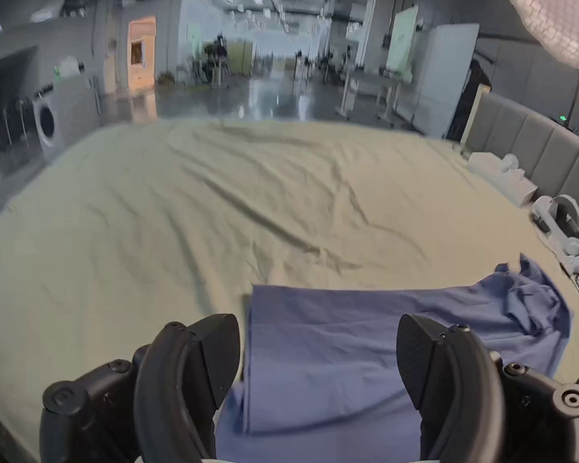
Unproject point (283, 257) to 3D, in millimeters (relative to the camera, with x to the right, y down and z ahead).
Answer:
(-9, 37, 319)

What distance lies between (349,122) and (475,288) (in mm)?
2961

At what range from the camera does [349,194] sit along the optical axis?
45.9 centimetres

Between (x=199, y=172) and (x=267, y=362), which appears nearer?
(x=267, y=362)

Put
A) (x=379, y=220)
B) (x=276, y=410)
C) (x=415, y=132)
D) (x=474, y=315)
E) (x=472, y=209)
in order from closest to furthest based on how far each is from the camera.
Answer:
(x=276, y=410), (x=474, y=315), (x=379, y=220), (x=472, y=209), (x=415, y=132)

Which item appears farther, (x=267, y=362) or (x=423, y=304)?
(x=423, y=304)

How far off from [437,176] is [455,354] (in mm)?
699

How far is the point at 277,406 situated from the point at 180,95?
5.218 metres

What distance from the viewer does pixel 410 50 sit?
2.558m

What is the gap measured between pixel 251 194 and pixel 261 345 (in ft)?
0.946

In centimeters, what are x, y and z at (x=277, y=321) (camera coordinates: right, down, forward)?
(-1.5, 10.1, 24.4)

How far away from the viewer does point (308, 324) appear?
244 millimetres

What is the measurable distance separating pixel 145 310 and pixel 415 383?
284 millimetres

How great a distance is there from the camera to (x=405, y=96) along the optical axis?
3.214 meters

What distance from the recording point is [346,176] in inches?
20.45

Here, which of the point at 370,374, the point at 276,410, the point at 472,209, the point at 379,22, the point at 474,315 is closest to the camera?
the point at 276,410

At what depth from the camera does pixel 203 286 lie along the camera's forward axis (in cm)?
27.3

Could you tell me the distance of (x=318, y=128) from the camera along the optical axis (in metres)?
0.810

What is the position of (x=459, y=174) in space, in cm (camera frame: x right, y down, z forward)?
(58.9, -19.6, 62.7)

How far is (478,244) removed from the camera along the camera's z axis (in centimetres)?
36.4

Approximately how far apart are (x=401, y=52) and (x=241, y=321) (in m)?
4.436

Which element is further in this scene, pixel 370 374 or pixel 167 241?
pixel 167 241

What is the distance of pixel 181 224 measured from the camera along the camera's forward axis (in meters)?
0.353
